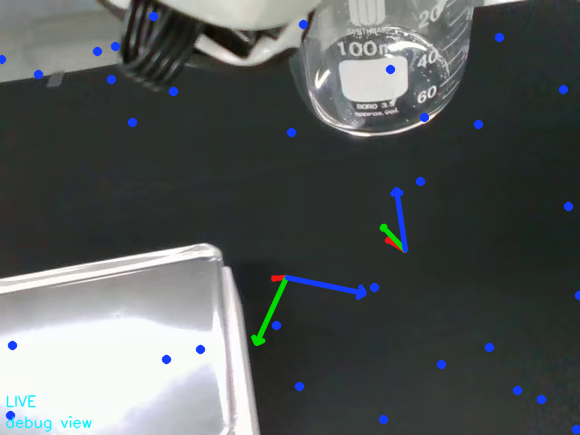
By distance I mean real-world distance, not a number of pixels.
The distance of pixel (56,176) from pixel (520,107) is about 48.2 centimetres.
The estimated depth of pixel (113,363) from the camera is 35.2 centimetres.
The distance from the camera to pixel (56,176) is 56.2 centimetres.
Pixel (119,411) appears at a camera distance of 32.8 centimetres.
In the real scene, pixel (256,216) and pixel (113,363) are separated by 19.1 centimetres, point to point.
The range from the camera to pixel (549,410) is 35.3 centimetres.
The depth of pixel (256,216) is 49.8 centimetres.
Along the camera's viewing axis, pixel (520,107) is 58.3 centimetres out.
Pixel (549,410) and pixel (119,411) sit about 26.5 centimetres from each other.
